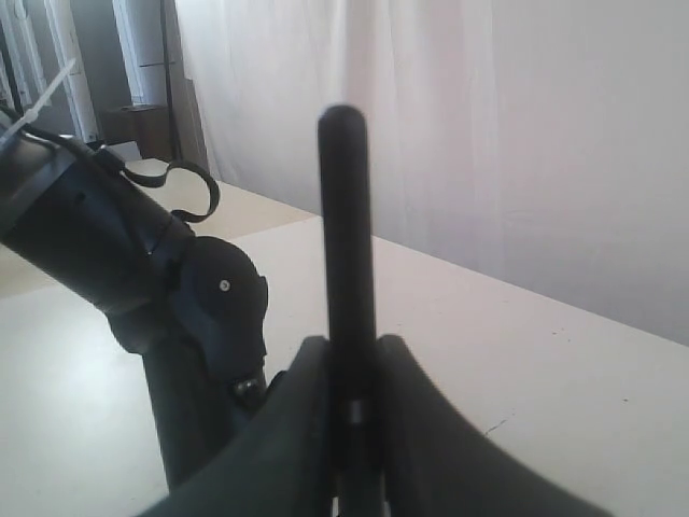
The depth of pixel (586, 394) is 530 mm.
Straight-line distance, the handle at (347, 270) to pixel (407, 176): 1001 mm.
The camera depth at the handle at (347, 270) is 95 mm.
Pixel (406, 101) lies at roughly 1028 mm from the camera.
Seen from the camera, pixel (503, 150) lies at a depth of 865 mm.
